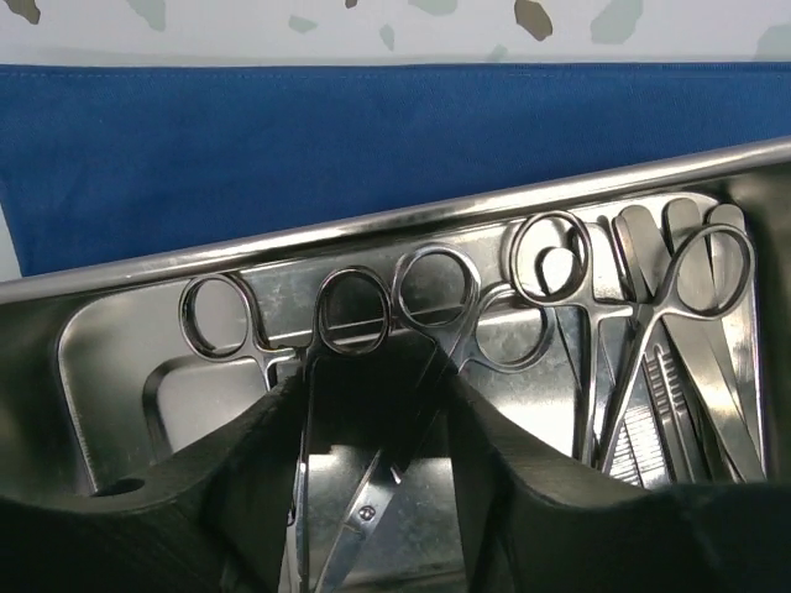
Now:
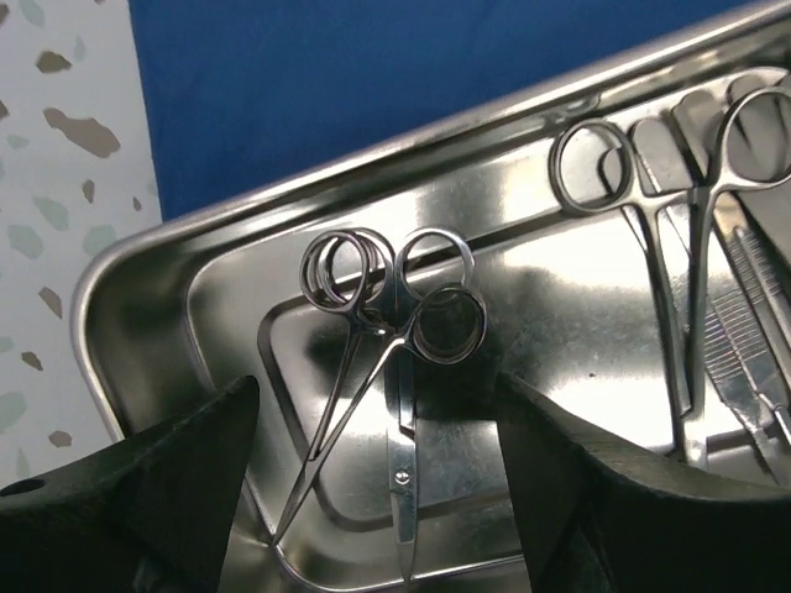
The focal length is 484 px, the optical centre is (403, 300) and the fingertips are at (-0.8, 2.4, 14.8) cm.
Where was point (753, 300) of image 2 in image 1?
[660, 415]
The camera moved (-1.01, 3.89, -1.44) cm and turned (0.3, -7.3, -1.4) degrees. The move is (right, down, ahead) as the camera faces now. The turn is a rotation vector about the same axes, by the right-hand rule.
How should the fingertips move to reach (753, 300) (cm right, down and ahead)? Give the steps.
Same point in image 1: (660, 415)
Lens distortion: small
With the camera's turn undone = (660, 415) rotated by (-0.3, 7.3, 1.4) degrees = (742, 435)
Disparity in y = 435 − 300 = 135 px
Pixels from centre = 435 − 300 = 135 px
Depth = (focal length × move down − pixels from centre × move ahead) ÷ disparity = (484 × 3.89 − 135 × (-1.44)) ÷ 135 = (1882.76 − (-194.4)) ÷ 135 = 2077.16 ÷ 135 = 15.4 cm
Right of the camera = (x − centre x) × depth ÷ focal length = (753 − 403) × 15.4 ÷ 484 = 11.1 cm
Down from the camera = (y − centre y) × depth ÷ focal length = (300 − 300) × 15.4 ÷ 484 = 0.0 cm
From the fingertips = (right, down, depth) − fingertips = (11.1, 0.0, 15.4) − (-0.8, 2.4, 14.8) = (11.9, -2.4, 0.6) cm
Between the fingers? no
